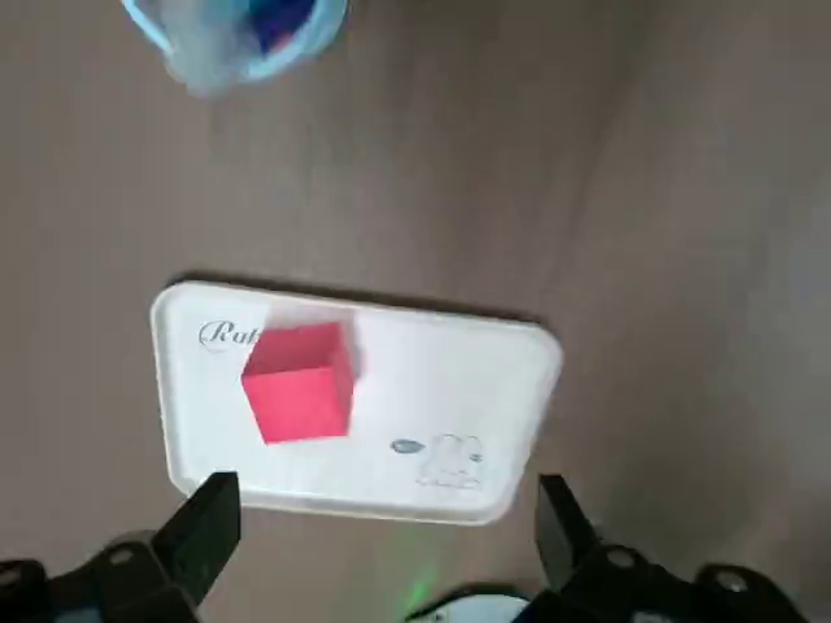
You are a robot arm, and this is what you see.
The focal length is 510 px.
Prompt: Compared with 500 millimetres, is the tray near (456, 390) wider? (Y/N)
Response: N

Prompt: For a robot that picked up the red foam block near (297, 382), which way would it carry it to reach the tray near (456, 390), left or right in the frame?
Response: right

